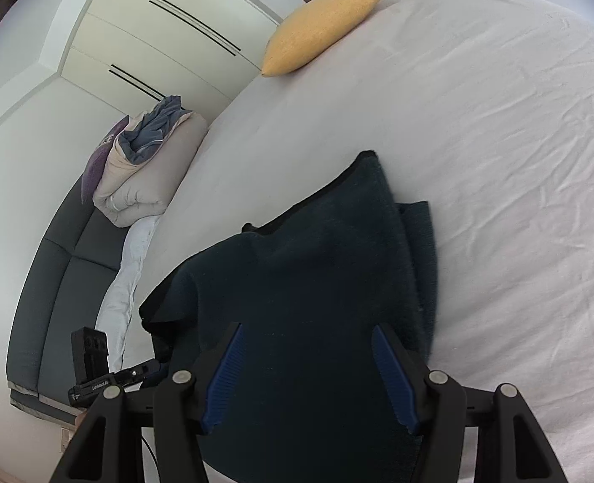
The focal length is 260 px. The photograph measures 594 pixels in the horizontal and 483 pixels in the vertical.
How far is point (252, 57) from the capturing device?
1.677m

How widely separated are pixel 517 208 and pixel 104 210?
1710 millimetres

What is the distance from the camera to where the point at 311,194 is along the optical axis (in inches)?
10.38

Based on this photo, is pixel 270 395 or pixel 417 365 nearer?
pixel 417 365

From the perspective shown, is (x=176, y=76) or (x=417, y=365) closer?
(x=417, y=365)

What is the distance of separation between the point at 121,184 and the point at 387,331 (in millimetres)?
1350

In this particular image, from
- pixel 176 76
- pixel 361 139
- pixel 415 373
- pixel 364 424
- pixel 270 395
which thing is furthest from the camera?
pixel 176 76

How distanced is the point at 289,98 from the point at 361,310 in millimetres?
505

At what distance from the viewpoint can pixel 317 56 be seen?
54.6 centimetres

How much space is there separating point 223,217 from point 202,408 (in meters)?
0.400

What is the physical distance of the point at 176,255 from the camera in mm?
586

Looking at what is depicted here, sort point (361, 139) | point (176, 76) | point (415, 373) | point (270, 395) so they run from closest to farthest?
point (415, 373) < point (270, 395) < point (361, 139) < point (176, 76)

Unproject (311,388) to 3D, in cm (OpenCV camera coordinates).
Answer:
(0.9, 9.9, 15.4)

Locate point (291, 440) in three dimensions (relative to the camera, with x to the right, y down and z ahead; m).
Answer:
(-0.005, 0.137, 0.140)

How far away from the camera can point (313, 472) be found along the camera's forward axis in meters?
0.116

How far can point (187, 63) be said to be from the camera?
1.624 meters

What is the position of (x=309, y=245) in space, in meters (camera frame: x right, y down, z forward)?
(0.010, 0.003, 0.204)

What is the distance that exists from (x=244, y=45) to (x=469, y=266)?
7.273 ft

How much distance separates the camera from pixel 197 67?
5.506ft

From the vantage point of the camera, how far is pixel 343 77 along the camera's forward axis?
35.7cm

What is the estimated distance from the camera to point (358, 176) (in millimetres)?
206

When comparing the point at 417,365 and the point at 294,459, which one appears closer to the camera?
the point at 417,365

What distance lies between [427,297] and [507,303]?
1.78 inches
